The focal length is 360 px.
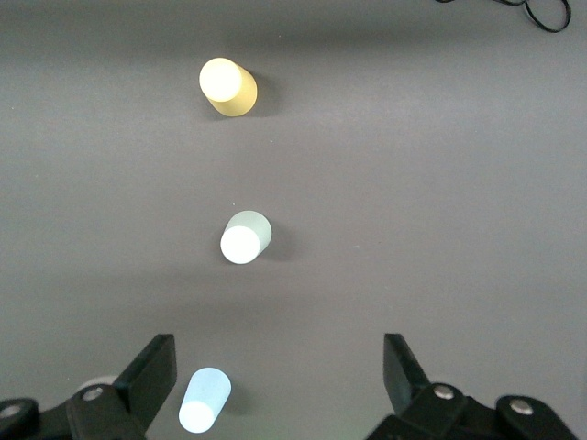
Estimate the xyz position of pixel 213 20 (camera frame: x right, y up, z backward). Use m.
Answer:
(-0.126, 0.308, -0.539)

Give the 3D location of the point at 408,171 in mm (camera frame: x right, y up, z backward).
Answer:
(181, 80, -569)

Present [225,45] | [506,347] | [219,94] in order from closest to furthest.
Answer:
[219,94] < [225,45] < [506,347]

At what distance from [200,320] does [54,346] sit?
0.28 meters

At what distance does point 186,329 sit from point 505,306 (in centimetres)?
55.6

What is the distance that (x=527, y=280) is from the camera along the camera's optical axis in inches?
23.40

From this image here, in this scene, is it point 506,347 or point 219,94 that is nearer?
point 219,94

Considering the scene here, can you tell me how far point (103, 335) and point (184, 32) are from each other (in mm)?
537

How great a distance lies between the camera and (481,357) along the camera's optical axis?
622mm

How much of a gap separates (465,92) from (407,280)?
315 mm

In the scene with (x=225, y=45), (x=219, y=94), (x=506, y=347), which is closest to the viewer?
(x=219, y=94)

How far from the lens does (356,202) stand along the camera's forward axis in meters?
0.58

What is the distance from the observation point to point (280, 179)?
577 millimetres

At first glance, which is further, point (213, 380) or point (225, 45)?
point (213, 380)

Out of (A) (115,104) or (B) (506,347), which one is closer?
(A) (115,104)

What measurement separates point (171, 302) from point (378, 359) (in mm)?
378

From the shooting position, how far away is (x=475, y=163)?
1.851 feet

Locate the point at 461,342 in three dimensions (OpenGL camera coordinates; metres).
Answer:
(0.291, -0.212, -0.617)

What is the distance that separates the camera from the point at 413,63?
541mm

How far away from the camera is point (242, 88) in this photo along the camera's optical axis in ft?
1.59

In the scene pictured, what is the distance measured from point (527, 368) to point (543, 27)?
561 mm

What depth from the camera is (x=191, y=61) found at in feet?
1.80

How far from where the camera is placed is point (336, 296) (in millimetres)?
609
